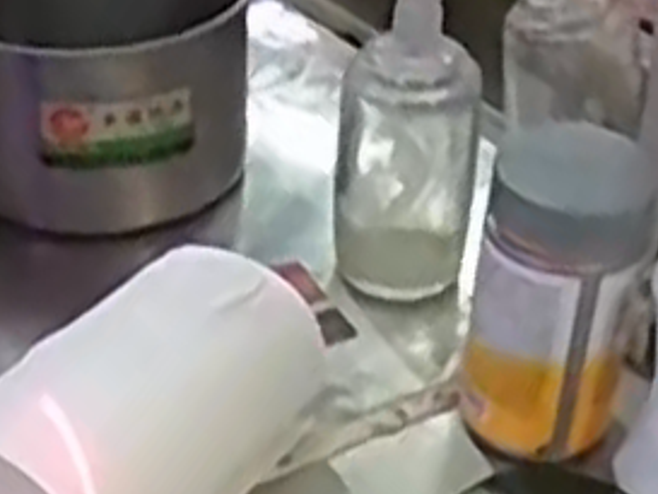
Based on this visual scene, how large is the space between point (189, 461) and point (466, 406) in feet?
0.367

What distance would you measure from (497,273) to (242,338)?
0.089 meters

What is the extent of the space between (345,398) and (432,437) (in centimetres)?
3.5

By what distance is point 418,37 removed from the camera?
0.589 meters

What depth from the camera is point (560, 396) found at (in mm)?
532

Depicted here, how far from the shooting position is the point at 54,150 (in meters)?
0.629

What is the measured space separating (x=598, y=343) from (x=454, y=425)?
0.075m

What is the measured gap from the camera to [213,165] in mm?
675

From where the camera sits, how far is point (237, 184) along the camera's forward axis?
2.264 ft

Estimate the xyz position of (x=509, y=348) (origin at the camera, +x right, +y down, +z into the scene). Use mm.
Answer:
(60, 34, 533)

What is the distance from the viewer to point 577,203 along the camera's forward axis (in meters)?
0.508

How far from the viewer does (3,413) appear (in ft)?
1.618

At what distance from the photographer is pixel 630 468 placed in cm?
53.2

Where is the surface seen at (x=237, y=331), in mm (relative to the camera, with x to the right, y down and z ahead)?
(-30, 28, 509)

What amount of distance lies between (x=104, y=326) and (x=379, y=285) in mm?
153

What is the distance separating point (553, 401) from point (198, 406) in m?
0.120

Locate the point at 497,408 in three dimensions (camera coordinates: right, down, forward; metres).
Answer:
(0.057, 0.056, 0.546)

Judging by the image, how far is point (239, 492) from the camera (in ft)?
1.684
